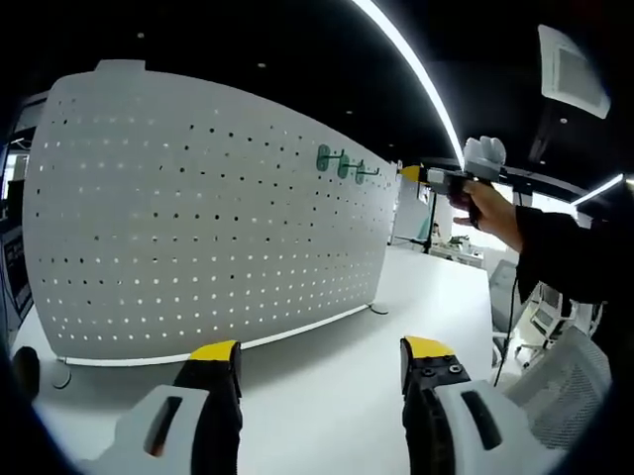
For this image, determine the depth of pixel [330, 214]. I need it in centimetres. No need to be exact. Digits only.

36

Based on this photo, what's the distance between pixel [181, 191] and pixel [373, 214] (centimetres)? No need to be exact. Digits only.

38

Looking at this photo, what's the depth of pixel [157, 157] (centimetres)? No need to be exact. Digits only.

16

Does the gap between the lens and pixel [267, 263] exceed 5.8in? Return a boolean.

true

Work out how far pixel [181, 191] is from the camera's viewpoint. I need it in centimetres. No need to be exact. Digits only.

19

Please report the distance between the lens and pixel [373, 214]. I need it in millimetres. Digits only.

454

